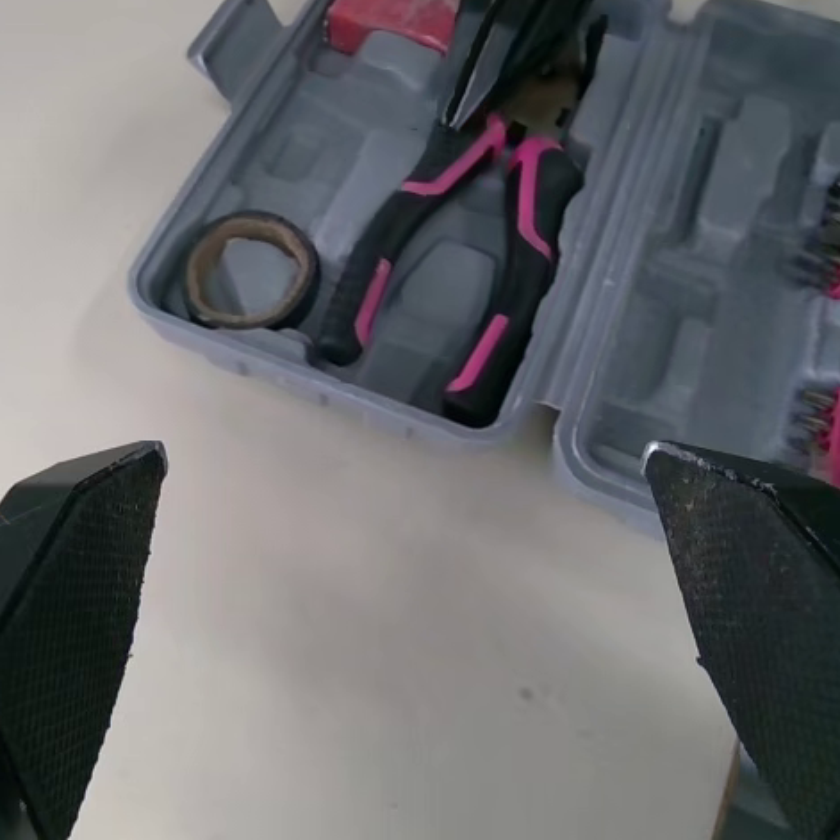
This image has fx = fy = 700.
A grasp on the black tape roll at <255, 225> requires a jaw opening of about thirty-nine millimetres.
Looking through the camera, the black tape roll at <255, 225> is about two hundred eighteen millimetres away.
